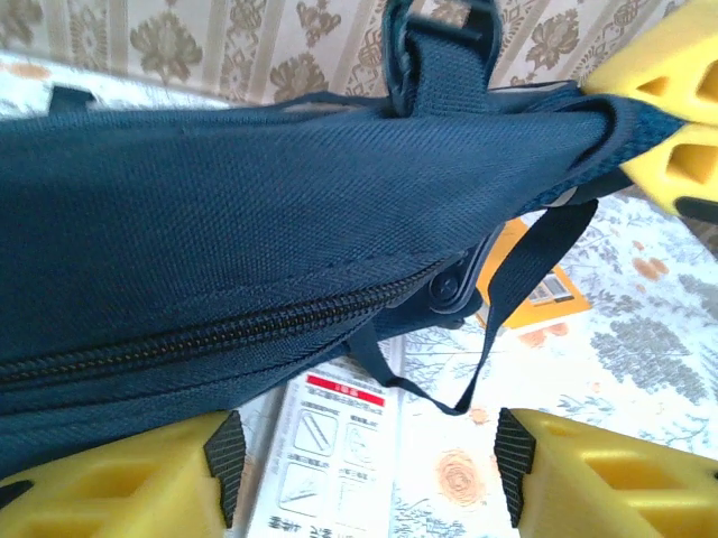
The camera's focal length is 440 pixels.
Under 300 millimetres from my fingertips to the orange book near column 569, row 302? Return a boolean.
False
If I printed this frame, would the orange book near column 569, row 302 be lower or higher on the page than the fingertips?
The orange book near column 569, row 302 is higher in the frame.
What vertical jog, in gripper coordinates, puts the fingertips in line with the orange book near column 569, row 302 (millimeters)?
The TCP, moving up or down in the tool frame to center on the orange book near column 569, row 302, needs to go 152 millimetres down.
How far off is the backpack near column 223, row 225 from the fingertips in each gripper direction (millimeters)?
22 millimetres to the left, 50 millimetres up and 10 millimetres back to get there.
